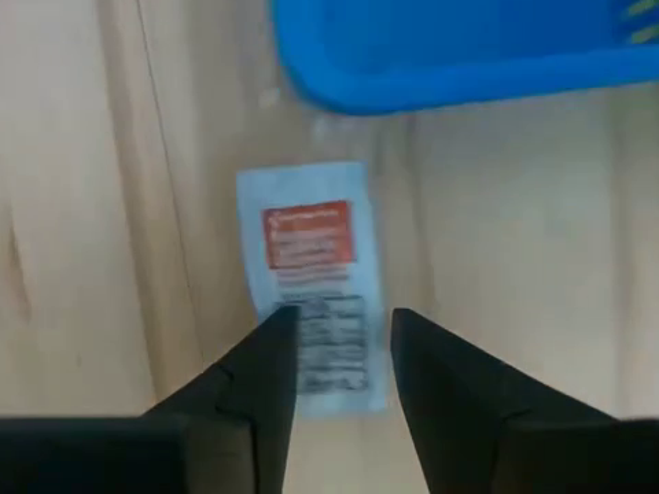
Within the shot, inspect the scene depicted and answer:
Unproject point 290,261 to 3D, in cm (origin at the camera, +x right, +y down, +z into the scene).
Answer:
(-1.0, 0.3, 10.7)

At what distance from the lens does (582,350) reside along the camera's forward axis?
130mm

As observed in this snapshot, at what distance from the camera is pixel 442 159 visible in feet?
0.382

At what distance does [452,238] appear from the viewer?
11.8 centimetres

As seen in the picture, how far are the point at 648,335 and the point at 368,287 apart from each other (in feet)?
0.289

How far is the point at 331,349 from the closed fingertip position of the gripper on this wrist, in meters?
0.007

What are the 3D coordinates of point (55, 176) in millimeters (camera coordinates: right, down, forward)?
(-60, -16, 94)

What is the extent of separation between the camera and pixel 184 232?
10.1 centimetres

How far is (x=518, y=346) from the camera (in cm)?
12.5

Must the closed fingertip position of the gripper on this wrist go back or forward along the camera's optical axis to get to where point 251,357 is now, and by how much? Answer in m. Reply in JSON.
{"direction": "back", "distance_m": 0.033}

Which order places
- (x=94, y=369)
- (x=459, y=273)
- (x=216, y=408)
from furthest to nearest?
(x=459, y=273) > (x=94, y=369) > (x=216, y=408)

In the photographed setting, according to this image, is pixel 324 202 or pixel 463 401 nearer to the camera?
pixel 463 401

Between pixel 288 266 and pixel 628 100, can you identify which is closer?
pixel 288 266

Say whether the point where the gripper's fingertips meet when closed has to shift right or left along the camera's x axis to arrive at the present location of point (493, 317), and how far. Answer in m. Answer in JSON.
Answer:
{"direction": "right", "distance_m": 0.040}

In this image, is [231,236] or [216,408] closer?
[216,408]

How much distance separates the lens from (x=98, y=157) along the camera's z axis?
0.314 feet

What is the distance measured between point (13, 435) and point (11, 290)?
7.4 cm

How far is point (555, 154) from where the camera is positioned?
12.5 centimetres

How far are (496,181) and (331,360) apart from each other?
0.063 metres

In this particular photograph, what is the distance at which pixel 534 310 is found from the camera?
0.412ft

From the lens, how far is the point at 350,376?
0.113m

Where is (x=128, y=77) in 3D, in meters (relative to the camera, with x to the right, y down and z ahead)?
(-0.045, -0.038, 0.097)

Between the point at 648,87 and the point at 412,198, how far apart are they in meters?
0.078

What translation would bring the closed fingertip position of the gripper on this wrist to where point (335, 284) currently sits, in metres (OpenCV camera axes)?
(-0.002, -0.010, 0.001)

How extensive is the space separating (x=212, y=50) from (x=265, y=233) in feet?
0.145

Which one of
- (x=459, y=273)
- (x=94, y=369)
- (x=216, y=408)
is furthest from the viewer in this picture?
(x=459, y=273)
